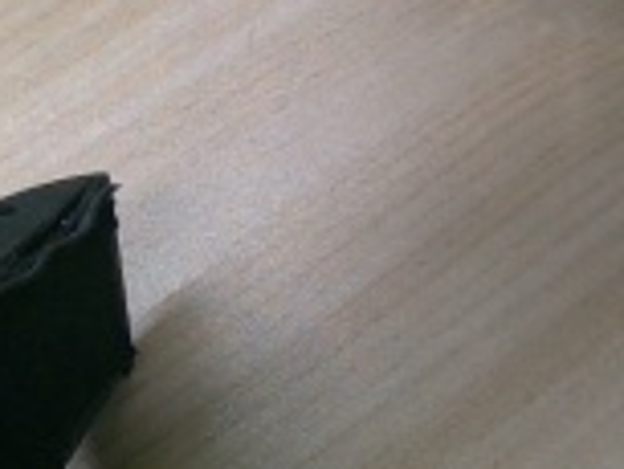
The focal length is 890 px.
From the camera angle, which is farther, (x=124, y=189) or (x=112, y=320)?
(x=124, y=189)

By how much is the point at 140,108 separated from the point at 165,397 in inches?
1.51

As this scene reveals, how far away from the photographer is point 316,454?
0.332 feet

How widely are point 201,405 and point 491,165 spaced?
4.5 cm

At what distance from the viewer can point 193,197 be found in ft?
0.376

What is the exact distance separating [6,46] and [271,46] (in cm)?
3.6

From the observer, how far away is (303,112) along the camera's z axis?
117 mm

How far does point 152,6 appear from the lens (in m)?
0.126

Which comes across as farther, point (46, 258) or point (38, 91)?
point (38, 91)

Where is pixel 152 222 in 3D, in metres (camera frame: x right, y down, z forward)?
(-0.019, -0.002, 0.114)

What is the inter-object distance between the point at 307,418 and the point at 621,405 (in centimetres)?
3.6

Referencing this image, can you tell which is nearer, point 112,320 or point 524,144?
point 112,320

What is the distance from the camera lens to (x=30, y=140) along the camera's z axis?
0.396ft

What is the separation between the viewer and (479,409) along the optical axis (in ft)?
0.329

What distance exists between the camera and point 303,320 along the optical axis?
0.107m

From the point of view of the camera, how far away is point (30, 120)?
0.400ft

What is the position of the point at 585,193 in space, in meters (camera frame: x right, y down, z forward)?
(0.034, -0.005, 0.108)

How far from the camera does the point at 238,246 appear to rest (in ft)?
0.366

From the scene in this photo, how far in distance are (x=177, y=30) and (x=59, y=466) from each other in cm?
6.4

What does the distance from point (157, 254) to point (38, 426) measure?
0.037 metres

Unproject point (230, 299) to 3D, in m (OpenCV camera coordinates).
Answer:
(-0.009, 0.008, 0.109)
